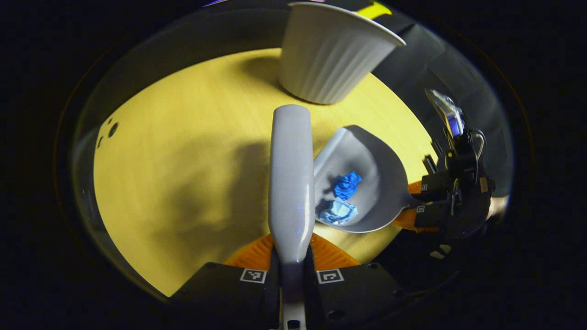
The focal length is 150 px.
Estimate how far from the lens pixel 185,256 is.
It's 16 centimeters away.

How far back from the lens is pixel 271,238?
Around 12 centimeters.

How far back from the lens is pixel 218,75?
26 centimeters from the camera.

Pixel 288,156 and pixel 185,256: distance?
About 26 centimeters, straight-line.

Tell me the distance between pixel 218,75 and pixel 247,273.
About 41 centimeters.

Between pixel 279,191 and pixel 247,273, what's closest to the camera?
pixel 247,273

